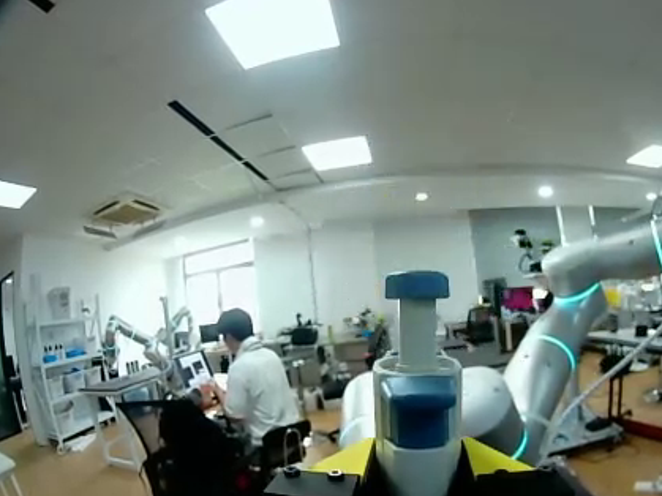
Farther one, the spot at 299,338 or the spot at 255,179?
the spot at 255,179
Tell me: the spot at 234,256 or the spot at 236,112, which is nearer the camera?
the spot at 236,112
Which of the two, the spot at 609,114 or the spot at 446,149, is further from the camera?
the spot at 446,149
Please give distance of the spot at 446,149 from the spot at 236,112.
2.07 metres
